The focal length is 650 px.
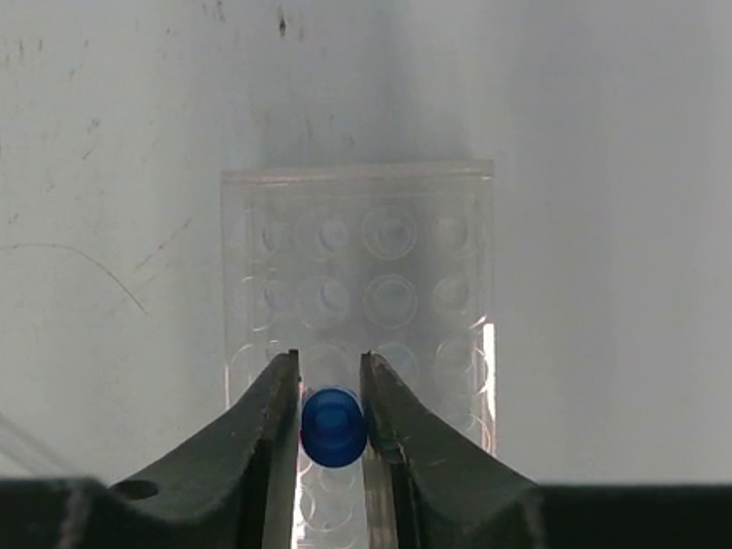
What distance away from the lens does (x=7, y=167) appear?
0.223 meters

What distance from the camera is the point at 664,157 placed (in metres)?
0.206

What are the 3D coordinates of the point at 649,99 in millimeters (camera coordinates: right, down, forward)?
(88, -54, 207)

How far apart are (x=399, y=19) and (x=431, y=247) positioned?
75 millimetres

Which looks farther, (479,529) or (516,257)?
(516,257)

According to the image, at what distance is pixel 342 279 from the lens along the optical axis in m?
0.213

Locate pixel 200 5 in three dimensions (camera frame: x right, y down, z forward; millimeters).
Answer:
(-56, -90, 218)

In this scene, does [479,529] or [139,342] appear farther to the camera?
[139,342]

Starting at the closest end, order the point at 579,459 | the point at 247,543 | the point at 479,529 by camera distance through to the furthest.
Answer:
the point at 479,529 < the point at 247,543 < the point at 579,459

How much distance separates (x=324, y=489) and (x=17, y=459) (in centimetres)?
11.0

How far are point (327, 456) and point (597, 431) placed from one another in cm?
11.4

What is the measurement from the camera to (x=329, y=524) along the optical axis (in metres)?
0.213

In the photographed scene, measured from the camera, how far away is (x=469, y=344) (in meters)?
0.210

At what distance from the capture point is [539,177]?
0.686 feet

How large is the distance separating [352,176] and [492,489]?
152mm

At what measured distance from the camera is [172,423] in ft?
0.712

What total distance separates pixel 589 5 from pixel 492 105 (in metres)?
0.043

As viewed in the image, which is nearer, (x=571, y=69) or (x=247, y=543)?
(x=247, y=543)

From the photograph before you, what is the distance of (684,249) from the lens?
0.675 ft

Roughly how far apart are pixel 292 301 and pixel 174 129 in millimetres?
71

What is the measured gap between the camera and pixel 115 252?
21.9cm

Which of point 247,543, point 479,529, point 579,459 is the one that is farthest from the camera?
point 579,459

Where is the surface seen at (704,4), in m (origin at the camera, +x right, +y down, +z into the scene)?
(0.104, -0.083, 0.206)
